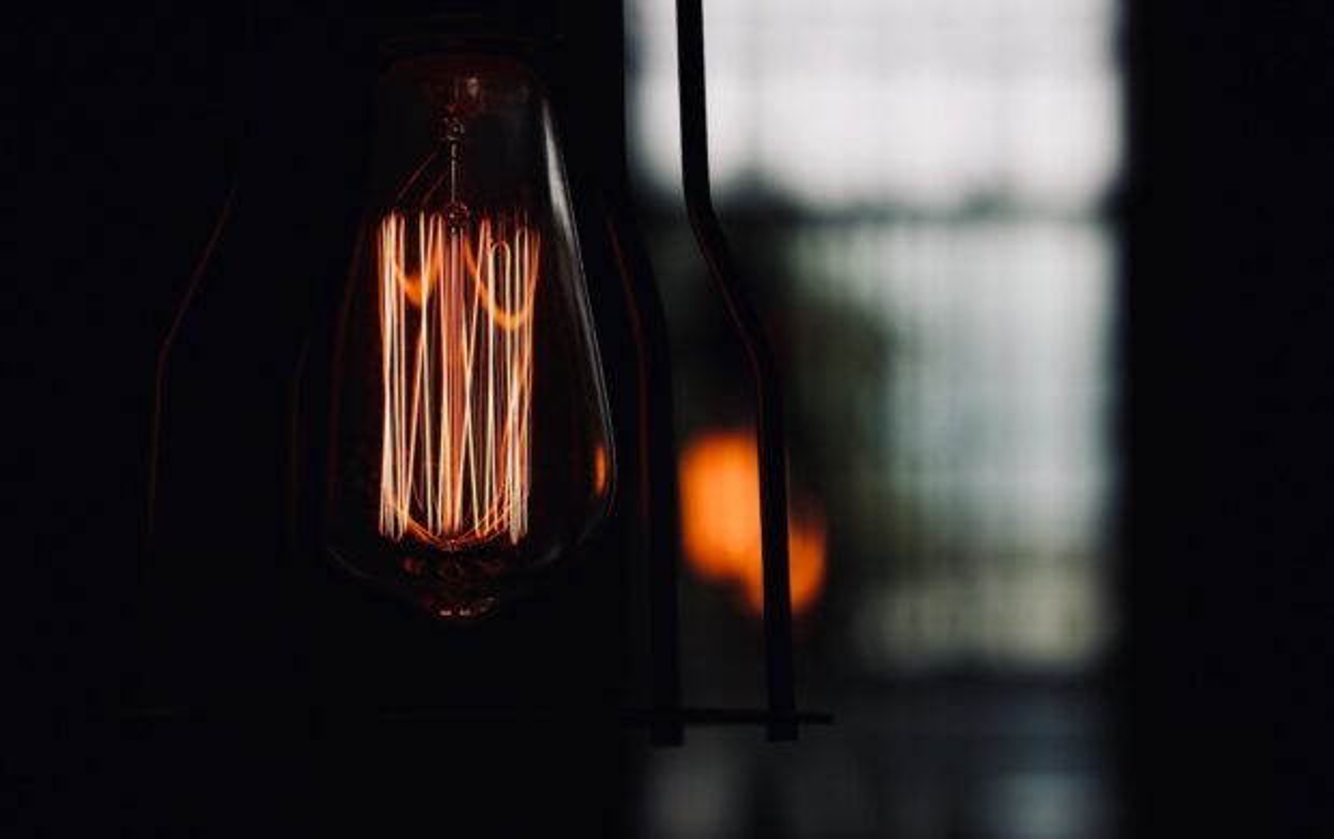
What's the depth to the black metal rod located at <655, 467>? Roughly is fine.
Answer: 681 mm
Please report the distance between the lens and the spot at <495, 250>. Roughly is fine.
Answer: 726 mm
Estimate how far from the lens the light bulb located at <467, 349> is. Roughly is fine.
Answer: 719 mm
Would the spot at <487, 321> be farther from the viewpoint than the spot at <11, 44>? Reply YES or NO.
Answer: NO
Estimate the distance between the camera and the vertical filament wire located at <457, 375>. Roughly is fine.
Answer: 719 mm
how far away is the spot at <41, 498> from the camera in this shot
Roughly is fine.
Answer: 825 mm
